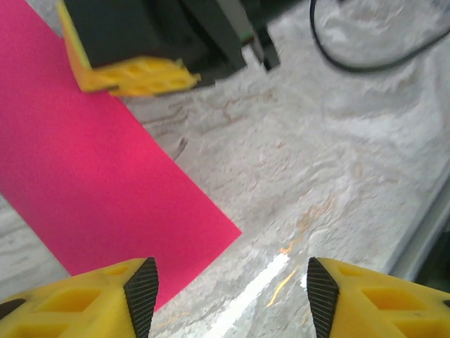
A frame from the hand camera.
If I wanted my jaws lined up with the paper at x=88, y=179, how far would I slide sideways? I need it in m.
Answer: From here, 0.095 m left.
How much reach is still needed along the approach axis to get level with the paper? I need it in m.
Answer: 0.091 m in the pointing direction.
